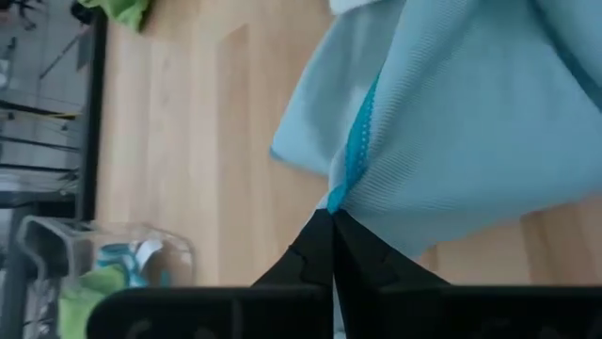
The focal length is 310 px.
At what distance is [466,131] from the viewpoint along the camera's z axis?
132 millimetres

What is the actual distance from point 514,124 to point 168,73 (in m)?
0.376

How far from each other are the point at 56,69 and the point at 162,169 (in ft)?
14.237

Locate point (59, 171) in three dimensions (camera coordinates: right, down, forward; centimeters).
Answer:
(-215.0, -0.3, 265.4)

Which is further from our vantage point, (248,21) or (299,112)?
(248,21)

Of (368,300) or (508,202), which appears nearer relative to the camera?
(368,300)

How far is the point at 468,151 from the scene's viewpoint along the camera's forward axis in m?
0.130

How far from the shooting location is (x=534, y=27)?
14.3 cm

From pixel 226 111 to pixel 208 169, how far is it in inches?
2.42

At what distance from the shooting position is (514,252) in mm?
149

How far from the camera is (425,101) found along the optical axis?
13.1 cm

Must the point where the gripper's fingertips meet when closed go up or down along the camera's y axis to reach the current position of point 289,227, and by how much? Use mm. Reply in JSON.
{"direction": "down", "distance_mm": 24}

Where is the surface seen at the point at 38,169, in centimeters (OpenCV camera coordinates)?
(-225.3, -2.7, 255.3)

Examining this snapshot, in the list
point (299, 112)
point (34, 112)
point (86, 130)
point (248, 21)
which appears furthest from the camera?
point (34, 112)

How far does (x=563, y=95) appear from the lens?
132 millimetres

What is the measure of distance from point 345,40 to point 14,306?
2833 mm

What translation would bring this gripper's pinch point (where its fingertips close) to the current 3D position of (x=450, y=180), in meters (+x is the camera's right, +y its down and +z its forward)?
(0.050, -0.016, 0.016)

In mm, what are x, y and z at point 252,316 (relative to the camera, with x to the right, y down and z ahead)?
(-6, 17, 35)

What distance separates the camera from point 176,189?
33.9cm

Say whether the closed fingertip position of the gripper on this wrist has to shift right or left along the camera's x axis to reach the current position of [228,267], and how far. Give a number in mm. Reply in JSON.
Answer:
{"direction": "left", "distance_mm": 78}

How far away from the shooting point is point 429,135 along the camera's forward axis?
0.420ft

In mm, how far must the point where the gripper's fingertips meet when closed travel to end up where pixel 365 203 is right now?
16

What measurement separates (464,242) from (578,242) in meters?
0.046

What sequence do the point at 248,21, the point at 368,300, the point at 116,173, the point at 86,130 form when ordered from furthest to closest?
the point at 86,130 → the point at 116,173 → the point at 248,21 → the point at 368,300

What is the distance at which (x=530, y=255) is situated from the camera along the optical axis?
145 mm

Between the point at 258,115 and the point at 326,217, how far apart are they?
19.3cm

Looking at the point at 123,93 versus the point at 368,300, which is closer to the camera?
the point at 368,300
